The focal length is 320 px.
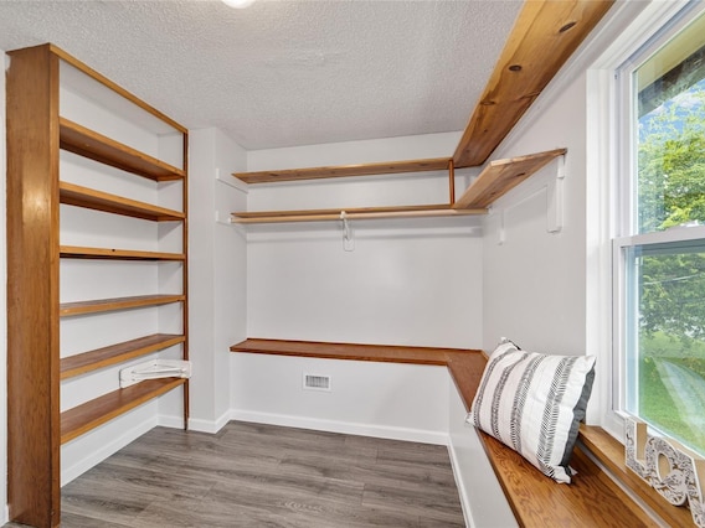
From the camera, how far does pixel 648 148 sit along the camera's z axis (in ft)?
3.46

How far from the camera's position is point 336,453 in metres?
2.25

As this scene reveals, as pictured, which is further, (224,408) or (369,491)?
(224,408)

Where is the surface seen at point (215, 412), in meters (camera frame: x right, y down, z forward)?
(-1.12, 1.20, 2.49)

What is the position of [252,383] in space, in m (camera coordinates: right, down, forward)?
(-0.87, 1.03, 2.67)

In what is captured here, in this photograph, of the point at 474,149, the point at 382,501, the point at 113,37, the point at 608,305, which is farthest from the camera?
the point at 474,149

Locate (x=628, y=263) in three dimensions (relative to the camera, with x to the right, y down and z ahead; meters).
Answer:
(0.92, 0.00, 1.11)

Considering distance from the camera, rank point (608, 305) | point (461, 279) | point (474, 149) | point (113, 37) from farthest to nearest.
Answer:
point (461, 279), point (474, 149), point (113, 37), point (608, 305)

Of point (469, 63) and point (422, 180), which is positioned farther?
point (422, 180)

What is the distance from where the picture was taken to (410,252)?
2.77 metres

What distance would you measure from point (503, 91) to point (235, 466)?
2.69m

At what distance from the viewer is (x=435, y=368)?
7.94 feet

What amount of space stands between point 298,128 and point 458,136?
1337mm

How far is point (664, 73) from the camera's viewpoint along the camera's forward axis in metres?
1.00

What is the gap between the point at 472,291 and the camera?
2.70m

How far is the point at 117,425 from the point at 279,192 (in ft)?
7.46

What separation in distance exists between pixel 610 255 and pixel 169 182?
2.92 meters

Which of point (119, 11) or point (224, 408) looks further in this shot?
point (224, 408)

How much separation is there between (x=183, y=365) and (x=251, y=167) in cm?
187

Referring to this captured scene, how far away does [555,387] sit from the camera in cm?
110

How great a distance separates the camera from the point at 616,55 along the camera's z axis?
110cm

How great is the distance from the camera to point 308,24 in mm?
1450

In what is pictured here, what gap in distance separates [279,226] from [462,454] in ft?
7.37
